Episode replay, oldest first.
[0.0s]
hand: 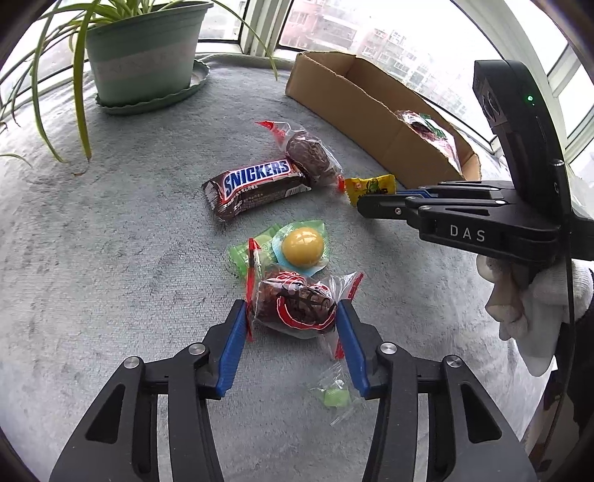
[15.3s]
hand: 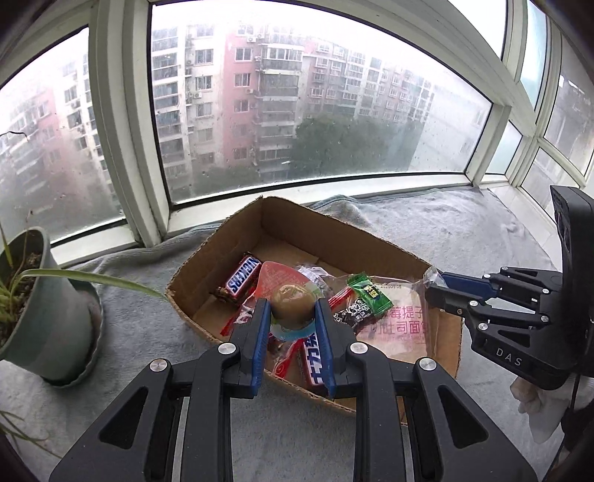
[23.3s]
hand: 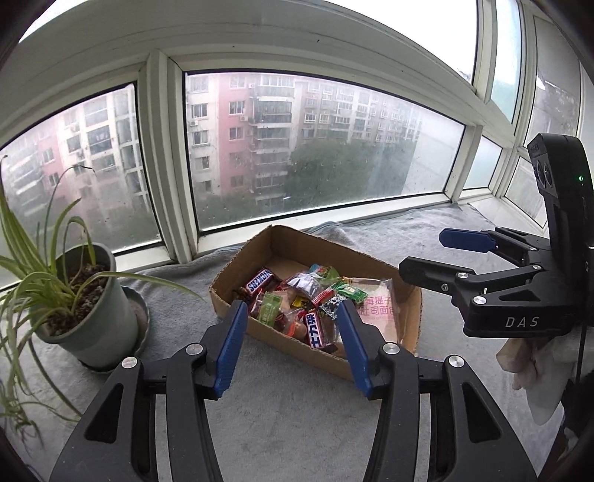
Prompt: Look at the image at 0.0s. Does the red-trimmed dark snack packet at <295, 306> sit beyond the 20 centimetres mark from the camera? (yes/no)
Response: No

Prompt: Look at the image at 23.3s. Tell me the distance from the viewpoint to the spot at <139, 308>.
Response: About 28.6 centimetres

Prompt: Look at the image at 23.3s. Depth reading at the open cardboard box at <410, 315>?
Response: About 28.1 centimetres

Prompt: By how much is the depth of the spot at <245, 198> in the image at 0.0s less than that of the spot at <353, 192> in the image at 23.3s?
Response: 37.5 centimetres

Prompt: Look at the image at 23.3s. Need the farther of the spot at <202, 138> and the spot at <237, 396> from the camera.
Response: The spot at <202, 138>

